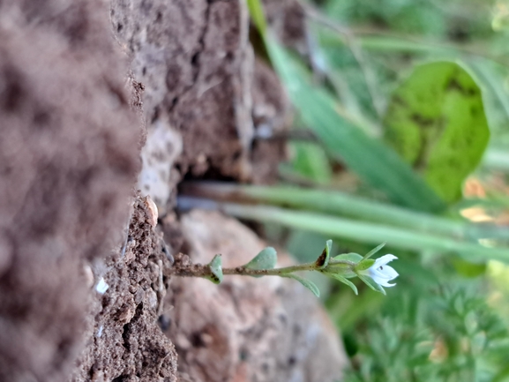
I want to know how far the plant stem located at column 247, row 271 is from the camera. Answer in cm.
Approximately 10.5 centimetres.
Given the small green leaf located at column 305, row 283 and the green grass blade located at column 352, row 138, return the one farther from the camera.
The green grass blade is further away.
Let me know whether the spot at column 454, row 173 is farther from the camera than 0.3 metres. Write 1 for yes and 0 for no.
0
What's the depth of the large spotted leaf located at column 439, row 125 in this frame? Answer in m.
It's roughly 0.188 metres from the lens.
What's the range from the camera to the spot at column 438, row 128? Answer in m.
I'd estimate 0.188 metres.
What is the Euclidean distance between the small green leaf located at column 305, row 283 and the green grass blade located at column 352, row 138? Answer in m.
Straight line: 0.092 metres.
